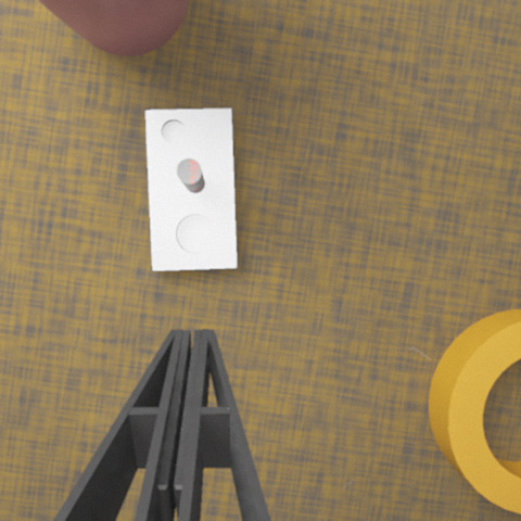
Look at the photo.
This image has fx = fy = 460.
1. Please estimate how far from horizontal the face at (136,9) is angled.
85 deg.
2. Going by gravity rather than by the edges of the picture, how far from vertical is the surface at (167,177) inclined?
90 deg.
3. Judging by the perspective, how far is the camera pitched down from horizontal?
84 deg.
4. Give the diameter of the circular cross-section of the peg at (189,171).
11 millimeters.
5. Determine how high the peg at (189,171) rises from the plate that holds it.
49 millimeters.
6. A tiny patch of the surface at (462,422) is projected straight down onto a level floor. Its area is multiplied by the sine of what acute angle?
90 deg.
